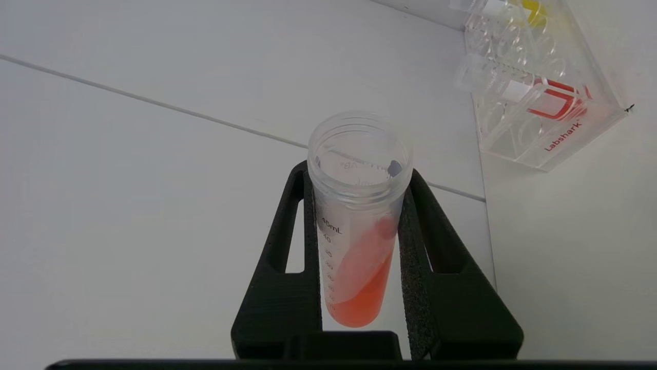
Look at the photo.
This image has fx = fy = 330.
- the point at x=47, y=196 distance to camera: 29 centimetres
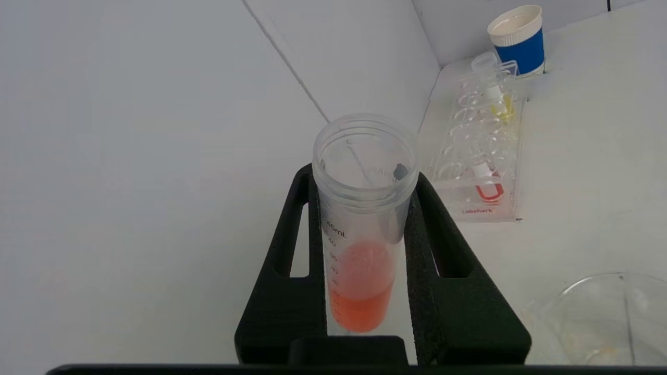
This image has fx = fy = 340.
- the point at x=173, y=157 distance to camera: 27 centimetres
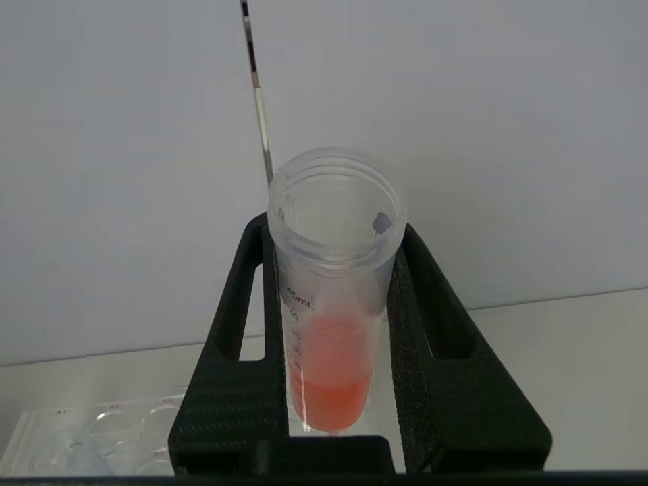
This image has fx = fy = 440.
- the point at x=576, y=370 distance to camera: 39 centimetres
